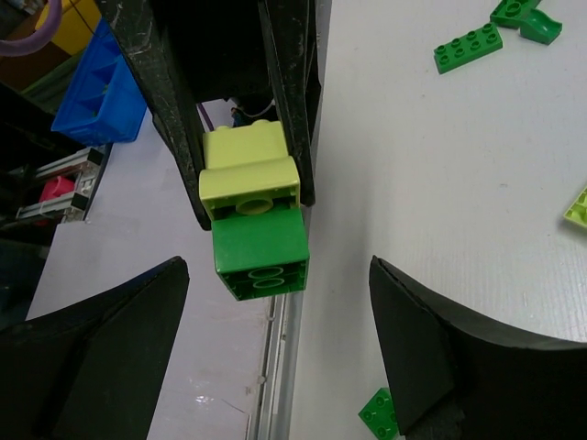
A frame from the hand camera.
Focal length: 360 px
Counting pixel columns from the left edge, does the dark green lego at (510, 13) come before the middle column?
no

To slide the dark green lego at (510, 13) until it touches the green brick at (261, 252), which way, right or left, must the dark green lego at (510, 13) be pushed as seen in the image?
left

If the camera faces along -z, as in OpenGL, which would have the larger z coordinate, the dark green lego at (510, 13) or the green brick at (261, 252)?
the green brick

